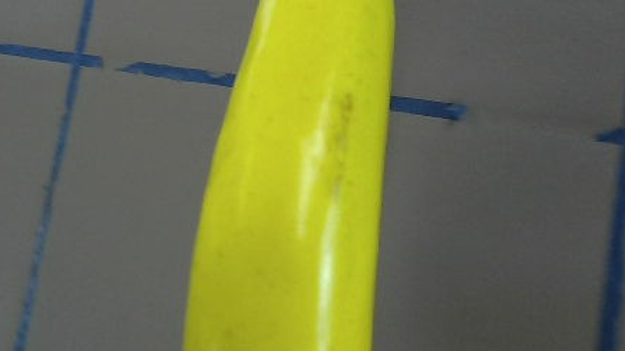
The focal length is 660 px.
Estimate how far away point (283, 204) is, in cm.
13.0
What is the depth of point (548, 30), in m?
0.39
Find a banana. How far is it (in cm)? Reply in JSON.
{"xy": [278, 317], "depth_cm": 12.5}
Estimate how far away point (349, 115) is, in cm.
13.9
